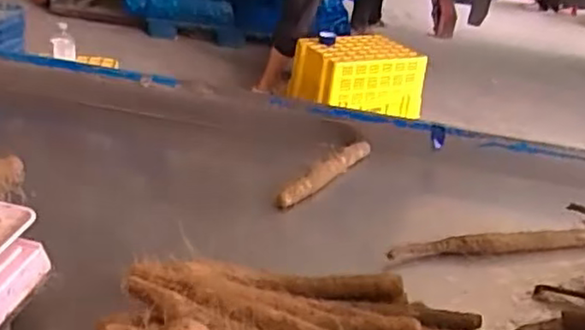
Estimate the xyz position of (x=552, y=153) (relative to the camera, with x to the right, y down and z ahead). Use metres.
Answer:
(0.485, -0.022, 1.273)

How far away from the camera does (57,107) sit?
1.34m

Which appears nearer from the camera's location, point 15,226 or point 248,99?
point 15,226

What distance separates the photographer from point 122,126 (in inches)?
53.01

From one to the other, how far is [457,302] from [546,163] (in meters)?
0.48

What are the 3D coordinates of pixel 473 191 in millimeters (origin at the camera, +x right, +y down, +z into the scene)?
(343, 51, 1286)

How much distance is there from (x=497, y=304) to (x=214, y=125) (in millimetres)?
656

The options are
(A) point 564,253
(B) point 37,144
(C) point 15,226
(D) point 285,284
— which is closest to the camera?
(C) point 15,226

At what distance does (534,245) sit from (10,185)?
2.496ft

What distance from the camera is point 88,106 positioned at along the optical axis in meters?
1.33

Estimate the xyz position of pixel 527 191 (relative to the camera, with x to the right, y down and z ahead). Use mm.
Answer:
(437, 50, 1266)

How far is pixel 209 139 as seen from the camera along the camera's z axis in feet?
4.36

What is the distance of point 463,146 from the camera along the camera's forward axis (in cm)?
129.7

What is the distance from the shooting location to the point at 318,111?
130.1 cm

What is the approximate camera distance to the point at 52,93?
4.355 feet

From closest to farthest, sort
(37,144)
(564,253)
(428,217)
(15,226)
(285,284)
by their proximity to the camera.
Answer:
(15,226) < (285,284) < (564,253) < (428,217) < (37,144)

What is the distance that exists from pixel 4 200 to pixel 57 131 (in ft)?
2.23

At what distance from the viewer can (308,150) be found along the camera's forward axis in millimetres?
1343

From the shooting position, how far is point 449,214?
126.1cm

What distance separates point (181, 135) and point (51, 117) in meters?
0.27

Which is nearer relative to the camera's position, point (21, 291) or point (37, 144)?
point (21, 291)

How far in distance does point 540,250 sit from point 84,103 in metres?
0.88

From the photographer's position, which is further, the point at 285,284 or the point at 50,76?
the point at 50,76
